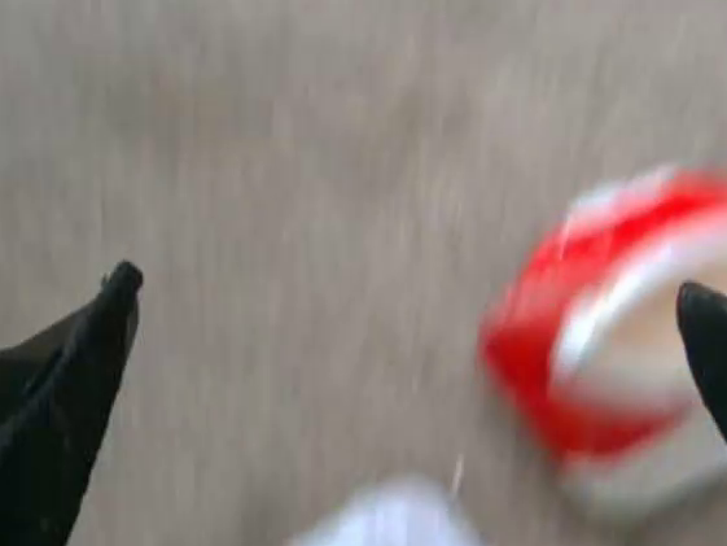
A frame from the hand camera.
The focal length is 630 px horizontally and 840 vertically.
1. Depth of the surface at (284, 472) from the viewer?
7.5 in
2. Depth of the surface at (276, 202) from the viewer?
9.1 in
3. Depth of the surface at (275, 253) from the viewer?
8.8 in
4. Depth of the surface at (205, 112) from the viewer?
9.7 in
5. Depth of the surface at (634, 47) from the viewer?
10.9 in
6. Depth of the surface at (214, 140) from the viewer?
9.6 in
